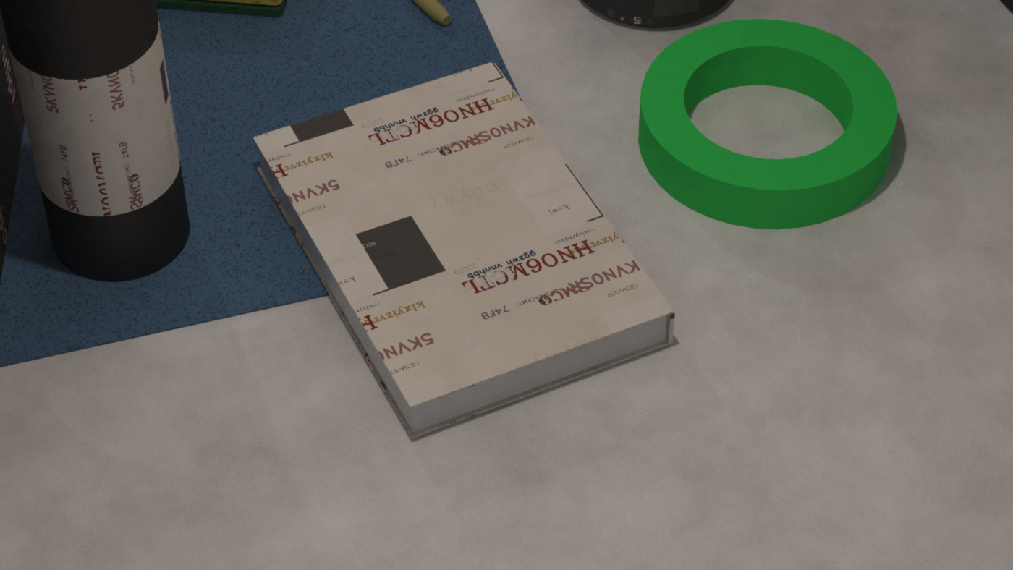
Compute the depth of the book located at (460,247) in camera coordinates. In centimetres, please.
91.1 centimetres.
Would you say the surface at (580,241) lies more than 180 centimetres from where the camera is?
No.
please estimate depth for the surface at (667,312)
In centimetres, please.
88.6 centimetres.
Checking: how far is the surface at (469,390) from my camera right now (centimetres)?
86.5 centimetres.
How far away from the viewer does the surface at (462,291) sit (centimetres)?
89.4 centimetres.
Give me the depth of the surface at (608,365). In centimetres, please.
89.1 centimetres.
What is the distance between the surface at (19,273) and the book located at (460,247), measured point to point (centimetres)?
19.1 centimetres.
